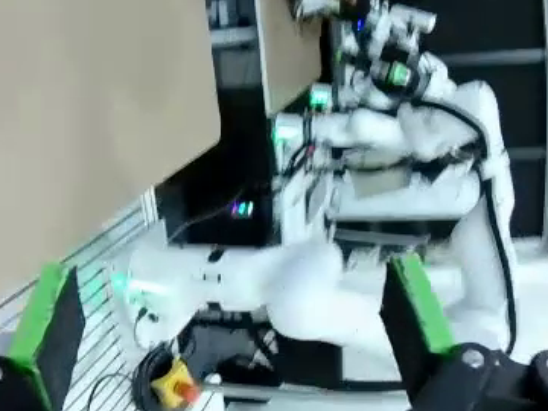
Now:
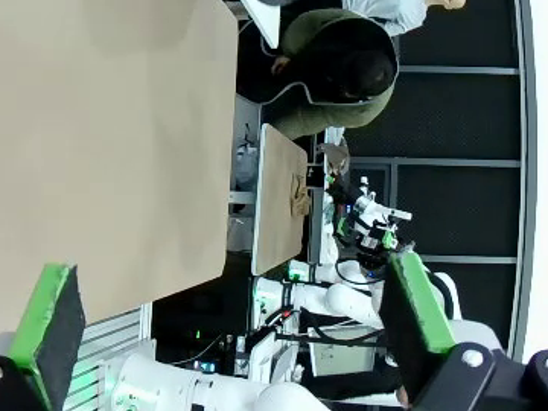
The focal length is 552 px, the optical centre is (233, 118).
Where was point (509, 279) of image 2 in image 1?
[541, 73]
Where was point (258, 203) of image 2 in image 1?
[260, 37]
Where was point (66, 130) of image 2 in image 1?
out of view
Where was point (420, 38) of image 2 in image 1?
out of view
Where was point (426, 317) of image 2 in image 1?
on the gripper
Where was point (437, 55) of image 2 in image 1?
out of view
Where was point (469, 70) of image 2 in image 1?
out of view
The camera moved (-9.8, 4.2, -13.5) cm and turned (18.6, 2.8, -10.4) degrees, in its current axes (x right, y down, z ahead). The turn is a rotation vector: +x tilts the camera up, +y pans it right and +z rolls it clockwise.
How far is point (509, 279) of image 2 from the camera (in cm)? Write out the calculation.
In image 1: (541, 73)
Lens distortion: too large to triangulate
Depth ≈ 436.5 cm
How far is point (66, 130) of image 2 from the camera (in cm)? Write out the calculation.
In image 1: out of view, so can't triangulate
Depth ≈ 59.9 cm
